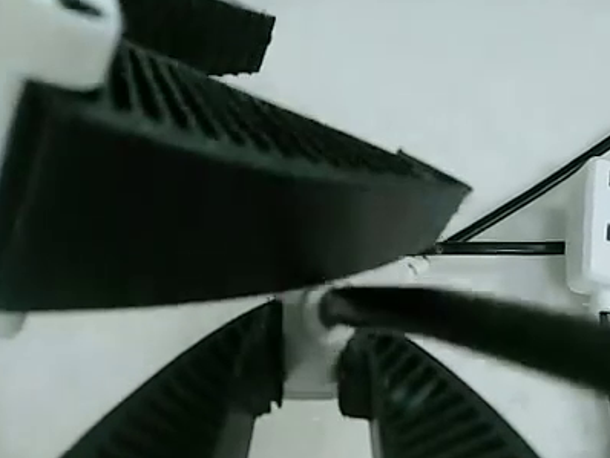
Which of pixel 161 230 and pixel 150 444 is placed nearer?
pixel 161 230

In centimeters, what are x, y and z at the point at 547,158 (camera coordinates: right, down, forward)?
(10.7, -3.1, 30.6)

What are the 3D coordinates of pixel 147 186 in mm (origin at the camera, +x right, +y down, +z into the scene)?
(-16, -4, 70)

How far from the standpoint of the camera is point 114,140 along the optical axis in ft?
0.21

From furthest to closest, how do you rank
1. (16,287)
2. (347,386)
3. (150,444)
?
(347,386) > (150,444) > (16,287)

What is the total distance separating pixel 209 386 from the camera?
10.8 cm

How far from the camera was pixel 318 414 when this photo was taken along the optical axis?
0.26 meters

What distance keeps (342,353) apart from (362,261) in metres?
0.03

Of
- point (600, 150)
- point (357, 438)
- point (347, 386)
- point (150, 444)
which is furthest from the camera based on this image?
point (600, 150)

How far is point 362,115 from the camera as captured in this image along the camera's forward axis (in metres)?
0.34

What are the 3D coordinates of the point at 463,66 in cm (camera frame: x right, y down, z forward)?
(7.9, -8.1, 34.5)

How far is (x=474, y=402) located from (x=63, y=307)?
0.201 feet

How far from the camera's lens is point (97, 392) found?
0.28 m

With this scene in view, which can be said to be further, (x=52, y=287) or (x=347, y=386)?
(x=347, y=386)

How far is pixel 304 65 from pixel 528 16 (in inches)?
4.68

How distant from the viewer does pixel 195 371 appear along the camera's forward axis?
11.1cm

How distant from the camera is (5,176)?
65 mm

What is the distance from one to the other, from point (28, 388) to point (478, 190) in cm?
20.5

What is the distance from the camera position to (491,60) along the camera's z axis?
0.34 meters

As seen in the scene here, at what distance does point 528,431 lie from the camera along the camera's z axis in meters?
0.25

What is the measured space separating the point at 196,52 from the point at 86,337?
19.6 centimetres

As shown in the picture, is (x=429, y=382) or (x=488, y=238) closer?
(x=429, y=382)

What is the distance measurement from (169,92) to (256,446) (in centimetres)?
20.5
